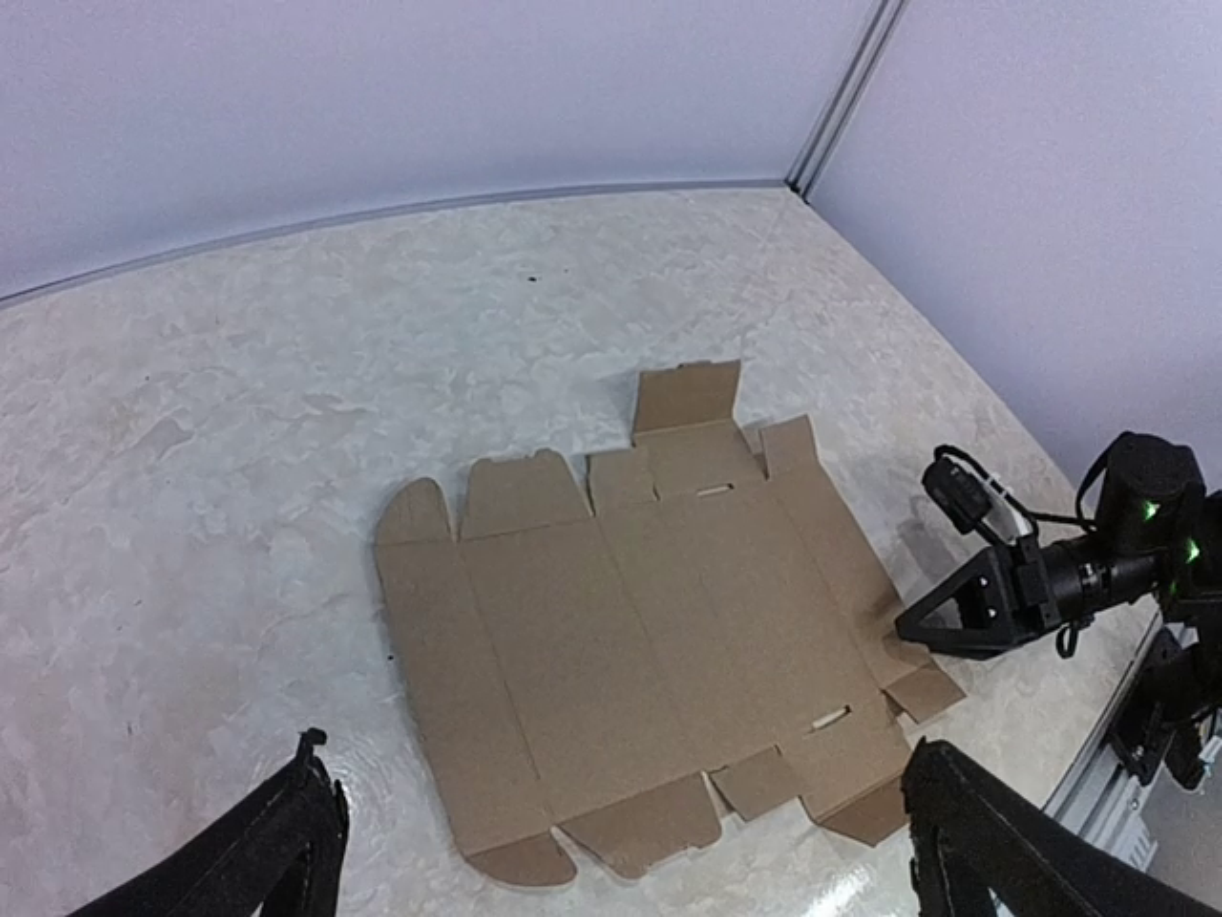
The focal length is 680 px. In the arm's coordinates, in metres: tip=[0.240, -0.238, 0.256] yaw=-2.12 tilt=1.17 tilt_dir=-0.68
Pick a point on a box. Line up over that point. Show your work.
Box: at (646, 635)
Spot straight below the gripper: (472, 883)
Offset right in the image ≈ 0.092 m
Offset up in the image ≈ 0.149 m
Image right, in the arm's axes = (cos(yaw), sin(yaw)) = (cos(-2.12), sin(-2.12)) = (-0.522, -0.853)
Image up, in the arm's axes = (-sin(yaw), cos(yaw)) = (0.853, -0.522)
Move = offset right × image right + offset up × image up = 0.092 × (-0.522, -0.853) + 0.149 × (0.853, -0.522) = (0.079, -0.156) m
New position = tip + move = (0.240, -0.238) + (0.079, -0.156) = (0.319, -0.394) m
Distance to move = √(0.079² + (-0.156)²) = 0.175 m
Lined up to begin with (within 0.02 m)? 0.175 ≥ 0.02, so no
